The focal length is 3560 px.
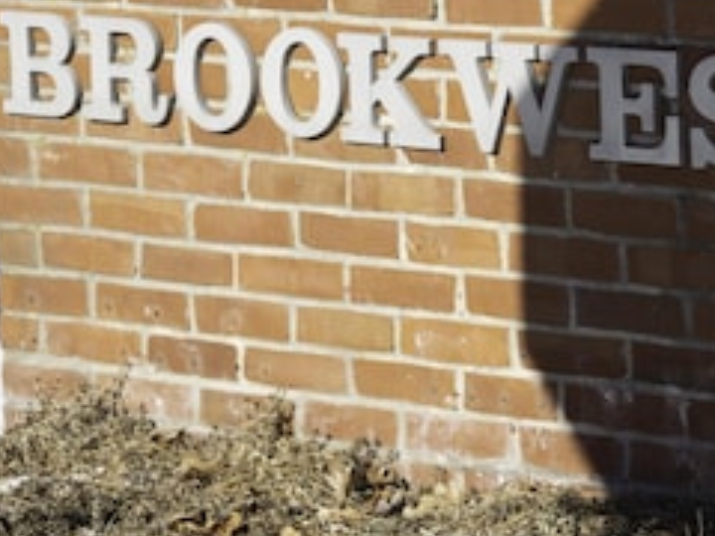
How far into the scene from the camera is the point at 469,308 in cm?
764

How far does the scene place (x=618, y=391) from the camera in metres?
7.41

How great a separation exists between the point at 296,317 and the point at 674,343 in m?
1.03

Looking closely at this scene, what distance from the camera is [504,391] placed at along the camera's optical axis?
760cm

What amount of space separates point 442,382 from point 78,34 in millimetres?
1286

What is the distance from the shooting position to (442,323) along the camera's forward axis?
7692 millimetres

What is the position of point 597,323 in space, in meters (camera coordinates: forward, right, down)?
(7.42, 0.50, 0.11)

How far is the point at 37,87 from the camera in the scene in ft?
27.6

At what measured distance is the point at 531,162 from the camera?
7460 mm

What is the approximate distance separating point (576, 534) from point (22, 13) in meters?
2.05

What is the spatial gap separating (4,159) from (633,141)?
1.87 metres

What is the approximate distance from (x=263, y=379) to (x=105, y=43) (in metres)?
0.87

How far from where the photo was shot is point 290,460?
7.88 meters

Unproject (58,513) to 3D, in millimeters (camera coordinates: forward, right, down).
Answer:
(7587, -640, 525)

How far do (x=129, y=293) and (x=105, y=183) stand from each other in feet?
0.86

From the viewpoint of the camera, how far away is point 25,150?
8.45 meters

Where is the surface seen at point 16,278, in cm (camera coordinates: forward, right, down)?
(852, -82, 2)

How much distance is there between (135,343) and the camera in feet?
27.3
